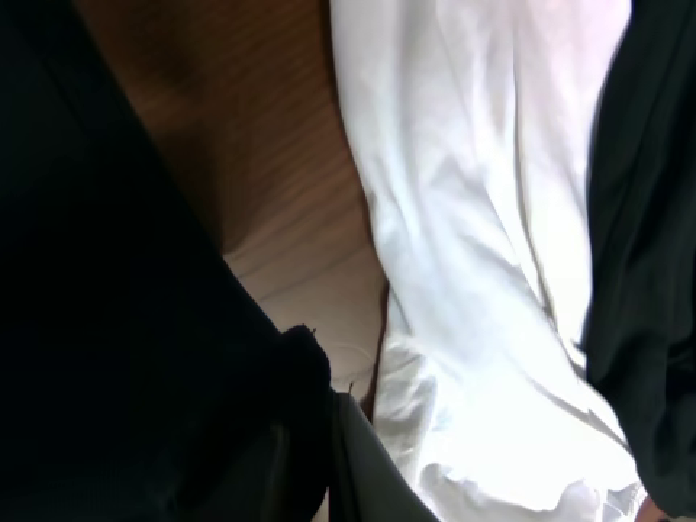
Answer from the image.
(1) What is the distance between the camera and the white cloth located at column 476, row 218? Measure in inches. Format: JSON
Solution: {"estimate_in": 8.1}
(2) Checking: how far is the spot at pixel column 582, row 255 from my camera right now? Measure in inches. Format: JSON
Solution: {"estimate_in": 9.2}
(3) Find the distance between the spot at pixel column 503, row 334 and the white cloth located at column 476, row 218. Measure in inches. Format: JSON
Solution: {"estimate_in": 2.2}
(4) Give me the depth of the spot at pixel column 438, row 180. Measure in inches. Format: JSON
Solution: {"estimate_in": 7.7}
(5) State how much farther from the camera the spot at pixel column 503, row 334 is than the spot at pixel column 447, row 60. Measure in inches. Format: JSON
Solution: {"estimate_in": 1.4}
